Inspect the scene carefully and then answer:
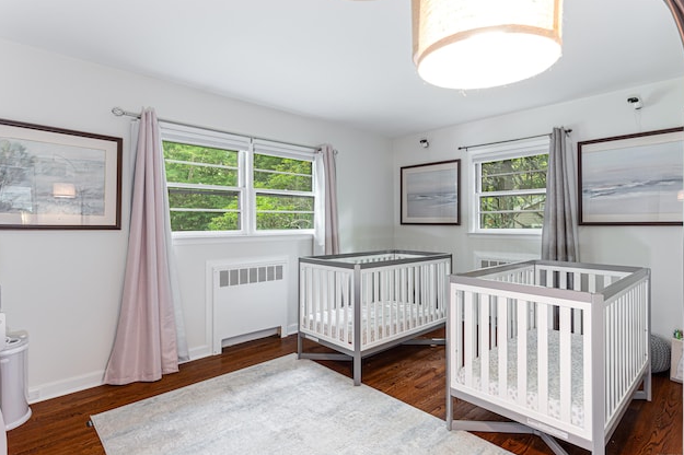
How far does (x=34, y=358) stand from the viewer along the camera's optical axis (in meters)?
2.42

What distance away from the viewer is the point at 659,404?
2324 mm

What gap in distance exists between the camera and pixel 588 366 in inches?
62.1

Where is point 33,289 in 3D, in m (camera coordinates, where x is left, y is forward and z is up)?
(2.02, 2.40, -0.40)

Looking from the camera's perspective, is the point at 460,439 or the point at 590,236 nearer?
the point at 460,439

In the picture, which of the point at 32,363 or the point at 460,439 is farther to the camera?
the point at 32,363

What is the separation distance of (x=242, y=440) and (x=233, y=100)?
2.73 metres

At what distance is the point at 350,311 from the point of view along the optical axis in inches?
124

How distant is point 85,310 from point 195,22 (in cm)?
209

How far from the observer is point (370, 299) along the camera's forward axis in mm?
2902

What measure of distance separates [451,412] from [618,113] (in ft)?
9.49

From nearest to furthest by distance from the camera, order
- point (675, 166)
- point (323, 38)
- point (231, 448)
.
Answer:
point (231, 448) < point (323, 38) < point (675, 166)

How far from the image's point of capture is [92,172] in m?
2.62

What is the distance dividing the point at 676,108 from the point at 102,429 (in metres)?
4.57

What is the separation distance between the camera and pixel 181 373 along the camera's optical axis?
9.33 ft

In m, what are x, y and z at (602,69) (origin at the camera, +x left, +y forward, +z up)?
(-1.93, 2.68, 1.17)

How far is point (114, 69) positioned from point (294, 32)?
149 centimetres

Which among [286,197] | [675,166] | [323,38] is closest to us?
[323,38]

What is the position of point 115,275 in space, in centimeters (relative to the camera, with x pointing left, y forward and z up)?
(169, 274, -35)

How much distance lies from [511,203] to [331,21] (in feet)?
9.10

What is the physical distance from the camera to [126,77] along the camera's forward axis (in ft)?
9.03

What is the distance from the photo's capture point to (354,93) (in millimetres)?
3215

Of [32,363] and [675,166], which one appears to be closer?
[32,363]
